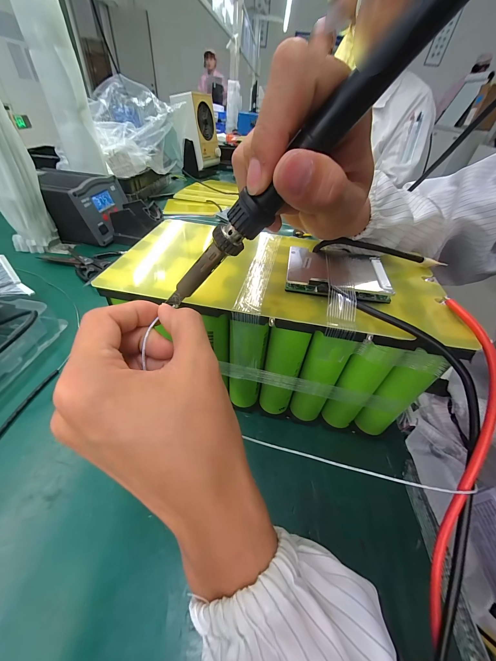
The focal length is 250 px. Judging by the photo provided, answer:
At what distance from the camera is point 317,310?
180mm

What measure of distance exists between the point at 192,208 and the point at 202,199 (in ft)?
0.155

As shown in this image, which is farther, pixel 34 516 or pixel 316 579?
pixel 34 516

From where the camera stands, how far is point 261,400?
267 millimetres

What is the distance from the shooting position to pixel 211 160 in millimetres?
977

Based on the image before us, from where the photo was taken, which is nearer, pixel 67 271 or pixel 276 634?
pixel 276 634

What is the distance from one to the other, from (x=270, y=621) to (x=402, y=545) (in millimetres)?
177

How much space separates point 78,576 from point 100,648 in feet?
0.140

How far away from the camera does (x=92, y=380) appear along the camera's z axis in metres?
0.101

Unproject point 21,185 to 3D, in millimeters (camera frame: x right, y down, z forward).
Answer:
(-372, -239, 405)

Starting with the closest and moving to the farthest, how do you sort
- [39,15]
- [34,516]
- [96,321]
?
[96,321] → [34,516] → [39,15]

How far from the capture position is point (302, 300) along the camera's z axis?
18.8cm

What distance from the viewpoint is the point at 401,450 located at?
25.0cm

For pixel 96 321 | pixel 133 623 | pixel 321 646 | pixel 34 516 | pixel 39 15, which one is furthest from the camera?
pixel 39 15

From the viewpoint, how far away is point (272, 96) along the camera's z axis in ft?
0.316

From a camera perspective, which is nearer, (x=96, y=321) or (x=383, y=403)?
(x=96, y=321)

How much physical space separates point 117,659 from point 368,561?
0.584 ft

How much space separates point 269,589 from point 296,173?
0.159m

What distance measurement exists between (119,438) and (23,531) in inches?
7.47

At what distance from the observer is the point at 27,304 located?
0.325 meters

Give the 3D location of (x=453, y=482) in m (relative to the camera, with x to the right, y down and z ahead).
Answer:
(0.286, 0.211, 0.343)

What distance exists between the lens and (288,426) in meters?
0.263

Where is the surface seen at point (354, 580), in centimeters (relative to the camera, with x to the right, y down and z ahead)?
(4.3, 10.1, 9.9)
